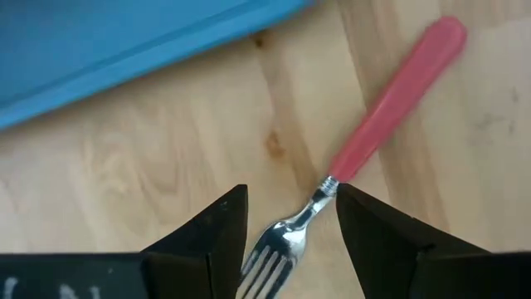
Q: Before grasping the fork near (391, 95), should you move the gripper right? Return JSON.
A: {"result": true}
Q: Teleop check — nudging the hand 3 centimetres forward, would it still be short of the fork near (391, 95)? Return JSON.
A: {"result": true}
